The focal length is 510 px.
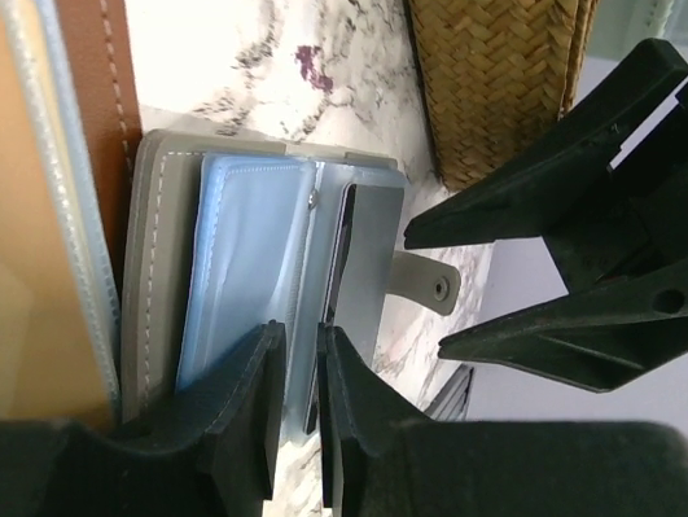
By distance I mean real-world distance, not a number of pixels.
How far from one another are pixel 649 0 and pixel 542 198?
0.31m

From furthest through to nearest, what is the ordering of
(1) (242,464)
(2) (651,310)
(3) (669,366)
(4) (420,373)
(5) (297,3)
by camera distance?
(3) (669,366), (4) (420,373), (2) (651,310), (5) (297,3), (1) (242,464)

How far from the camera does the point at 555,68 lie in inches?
7.98

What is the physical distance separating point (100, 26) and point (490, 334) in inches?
6.43

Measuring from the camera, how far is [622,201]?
0.734 feet

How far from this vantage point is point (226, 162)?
10.0 cm

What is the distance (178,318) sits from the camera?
0.10m

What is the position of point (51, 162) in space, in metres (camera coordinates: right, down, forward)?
(-0.041, -0.014, 0.070)

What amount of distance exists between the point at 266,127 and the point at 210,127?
23 mm

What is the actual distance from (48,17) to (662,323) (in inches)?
8.40

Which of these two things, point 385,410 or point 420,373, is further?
point 420,373

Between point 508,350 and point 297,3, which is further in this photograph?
point 508,350

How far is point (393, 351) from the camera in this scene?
311 mm

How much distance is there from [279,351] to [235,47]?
74 millimetres

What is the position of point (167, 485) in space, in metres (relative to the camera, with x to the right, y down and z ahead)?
(-0.019, 0.024, 0.052)

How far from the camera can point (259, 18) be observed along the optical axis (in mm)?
119

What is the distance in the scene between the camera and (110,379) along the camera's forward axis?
0.289 feet

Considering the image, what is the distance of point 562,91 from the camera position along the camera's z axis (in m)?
0.21

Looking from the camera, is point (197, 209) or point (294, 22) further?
point (294, 22)

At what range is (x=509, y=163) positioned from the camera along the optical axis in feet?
0.74

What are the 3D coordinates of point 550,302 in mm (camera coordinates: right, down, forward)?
(76, 16, 190)

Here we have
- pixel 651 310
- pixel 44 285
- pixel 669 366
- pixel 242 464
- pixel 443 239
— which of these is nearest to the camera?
pixel 44 285

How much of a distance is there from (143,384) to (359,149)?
126 millimetres
